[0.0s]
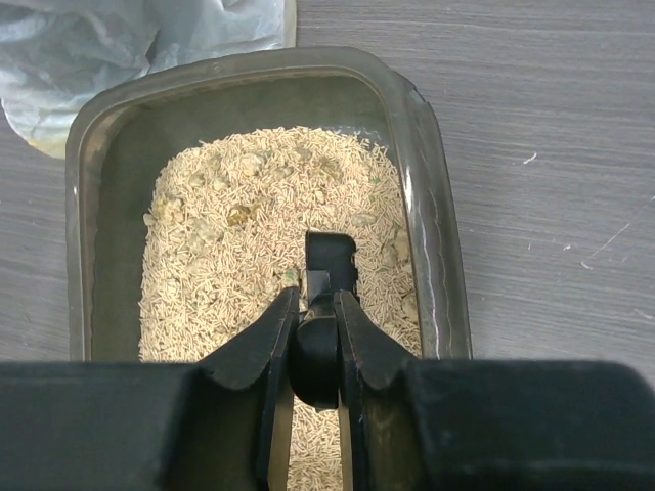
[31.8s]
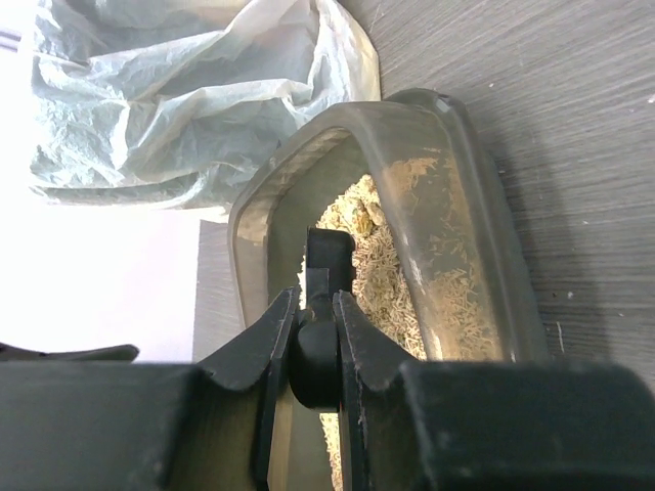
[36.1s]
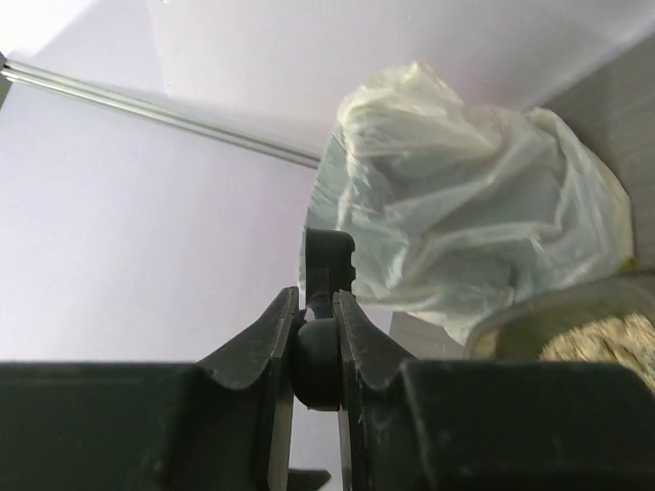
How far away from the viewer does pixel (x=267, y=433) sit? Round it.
0.06 metres.
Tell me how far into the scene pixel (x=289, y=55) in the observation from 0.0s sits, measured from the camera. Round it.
0.23 metres.
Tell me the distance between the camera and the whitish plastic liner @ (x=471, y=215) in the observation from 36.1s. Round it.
0.41 metres.
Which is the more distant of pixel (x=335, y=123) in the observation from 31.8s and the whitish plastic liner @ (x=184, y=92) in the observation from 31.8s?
The whitish plastic liner @ (x=184, y=92) in the observation from 31.8s.
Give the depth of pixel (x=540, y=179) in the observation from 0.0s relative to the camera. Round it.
0.30 metres.
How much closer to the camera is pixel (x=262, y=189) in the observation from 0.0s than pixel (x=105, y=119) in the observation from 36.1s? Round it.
0.57 metres.
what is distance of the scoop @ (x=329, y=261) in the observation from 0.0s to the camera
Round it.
0.21 metres.
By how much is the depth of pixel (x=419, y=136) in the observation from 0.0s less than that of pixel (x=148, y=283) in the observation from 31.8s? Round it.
0.61 metres.
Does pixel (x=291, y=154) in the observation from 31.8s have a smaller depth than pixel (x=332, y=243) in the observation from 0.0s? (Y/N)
N.
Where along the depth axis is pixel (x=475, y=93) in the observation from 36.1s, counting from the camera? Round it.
0.63 metres.
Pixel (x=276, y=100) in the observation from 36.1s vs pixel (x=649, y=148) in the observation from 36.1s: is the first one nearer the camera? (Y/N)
N.
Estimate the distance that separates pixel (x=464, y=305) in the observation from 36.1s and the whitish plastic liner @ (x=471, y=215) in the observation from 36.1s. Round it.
0.13 metres.
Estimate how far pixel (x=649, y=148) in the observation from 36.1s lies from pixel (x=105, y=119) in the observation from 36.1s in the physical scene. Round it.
0.98 metres.
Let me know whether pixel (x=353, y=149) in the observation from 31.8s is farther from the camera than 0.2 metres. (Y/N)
Y.
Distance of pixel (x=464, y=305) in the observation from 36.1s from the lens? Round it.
0.48 metres.
